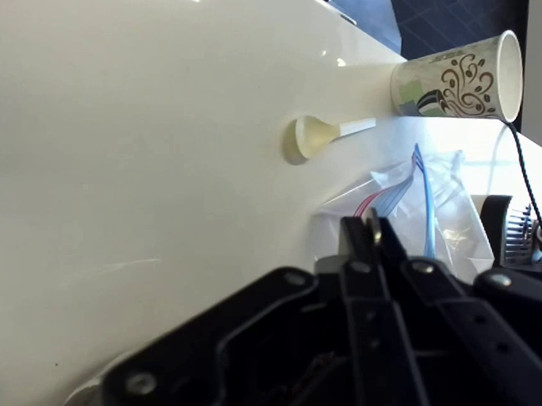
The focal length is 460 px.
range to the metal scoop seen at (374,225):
16 cm
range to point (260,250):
35 cm
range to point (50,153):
23 cm
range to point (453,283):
12 cm
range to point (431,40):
269 cm
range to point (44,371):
24 cm
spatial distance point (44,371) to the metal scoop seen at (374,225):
18 cm
